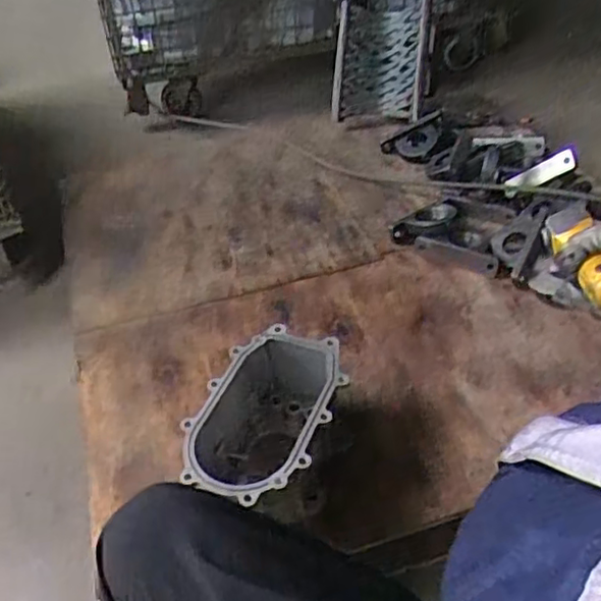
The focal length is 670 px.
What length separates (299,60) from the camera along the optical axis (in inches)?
66.99

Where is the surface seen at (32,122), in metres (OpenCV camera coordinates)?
(-0.678, -0.449, 1.674)

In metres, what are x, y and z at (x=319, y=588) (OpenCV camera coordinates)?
(0.013, 0.198, 0.466)

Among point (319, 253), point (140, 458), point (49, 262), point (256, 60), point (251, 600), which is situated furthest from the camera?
point (256, 60)

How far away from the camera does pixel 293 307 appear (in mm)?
1152

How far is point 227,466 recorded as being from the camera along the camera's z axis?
907 millimetres

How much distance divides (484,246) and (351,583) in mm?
822

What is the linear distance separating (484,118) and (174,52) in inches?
30.77

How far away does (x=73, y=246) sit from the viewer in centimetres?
137.0

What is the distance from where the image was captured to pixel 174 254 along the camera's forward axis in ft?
4.245

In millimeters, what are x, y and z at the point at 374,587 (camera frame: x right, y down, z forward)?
(51, 198, 468)

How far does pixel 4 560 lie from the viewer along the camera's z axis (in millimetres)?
990

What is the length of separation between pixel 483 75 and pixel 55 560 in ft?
5.139

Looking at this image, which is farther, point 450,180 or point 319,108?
point 319,108

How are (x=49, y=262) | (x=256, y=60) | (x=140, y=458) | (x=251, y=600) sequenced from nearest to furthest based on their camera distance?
(x=251, y=600) < (x=140, y=458) < (x=49, y=262) < (x=256, y=60)

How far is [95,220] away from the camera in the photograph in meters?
1.402

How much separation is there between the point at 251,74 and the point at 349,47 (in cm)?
33.1

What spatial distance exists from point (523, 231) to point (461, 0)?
0.836 m

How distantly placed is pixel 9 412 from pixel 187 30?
0.991m

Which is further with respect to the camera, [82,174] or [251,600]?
[82,174]

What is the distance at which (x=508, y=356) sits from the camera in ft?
3.410

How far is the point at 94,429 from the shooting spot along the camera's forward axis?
98.7 cm

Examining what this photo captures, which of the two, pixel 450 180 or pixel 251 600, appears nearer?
pixel 251 600
